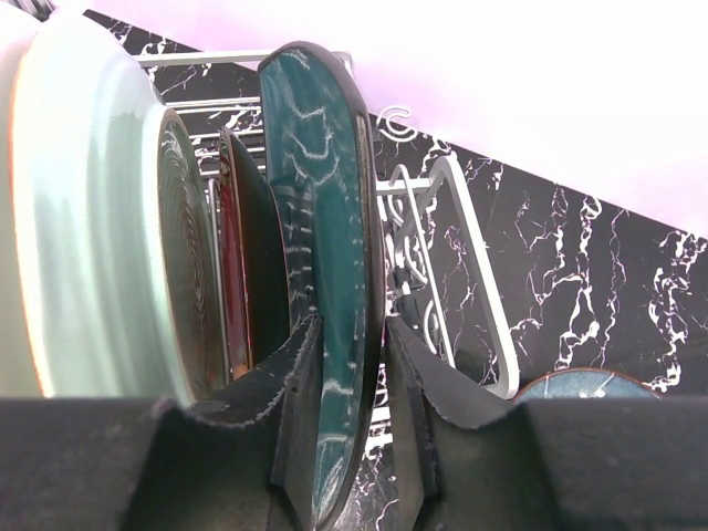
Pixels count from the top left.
Input: Is the dark teal plate located at x=315, y=116 found on the right side of the jaws from the camera's view? Return JSON.
Output: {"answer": false}
Input: i need the depth for the dark teal plate located at x=315, y=116
Answer in inches. Roughly is fine. Return JSON.
Output: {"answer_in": 6}
